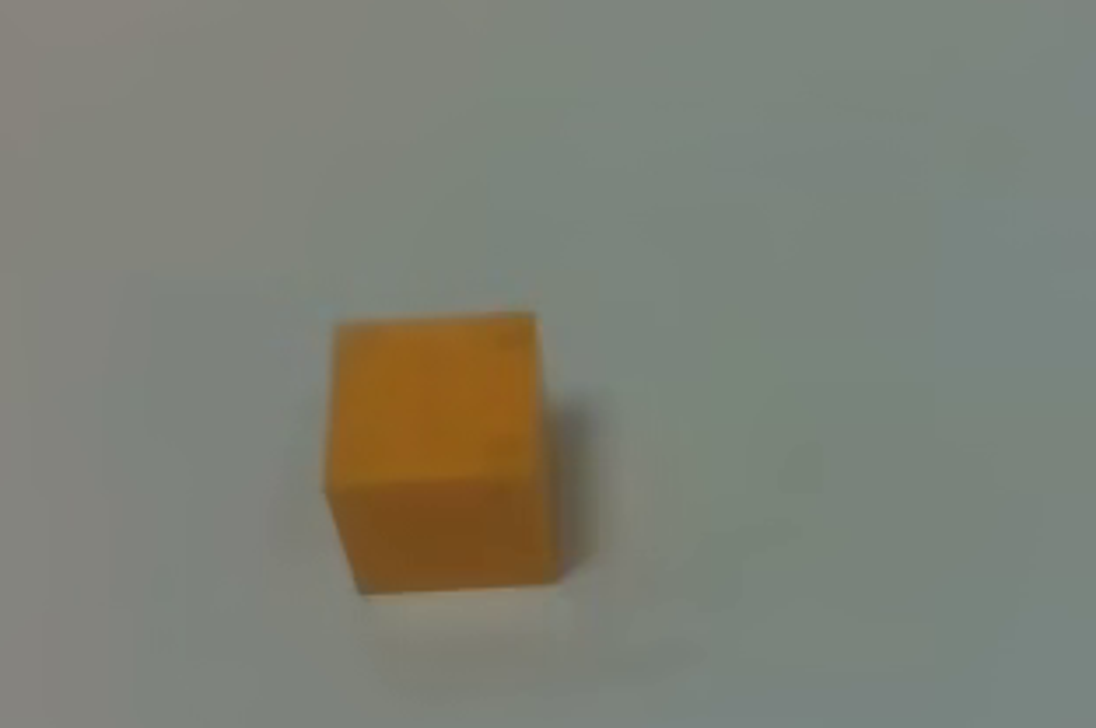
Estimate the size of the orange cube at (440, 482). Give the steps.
Real size ≈ 5.2 cm
Endpoints: (432, 318), (446, 591)
Size in the image = √((446 - 432)² + (591 - 318)²) = 273 px
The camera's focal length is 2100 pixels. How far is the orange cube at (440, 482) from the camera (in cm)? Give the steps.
Distance from the camera = focal length × real size / size in the image = 2100 × 5.2 / 273 = 40.0 cm
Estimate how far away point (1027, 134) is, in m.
0.481
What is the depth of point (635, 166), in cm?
47.9
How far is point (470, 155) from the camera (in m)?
0.483
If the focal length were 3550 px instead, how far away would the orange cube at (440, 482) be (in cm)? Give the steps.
Distance from the camera = focal length × real size / size in the image = 3550 × 5.2 / 273 = 67.6 cm
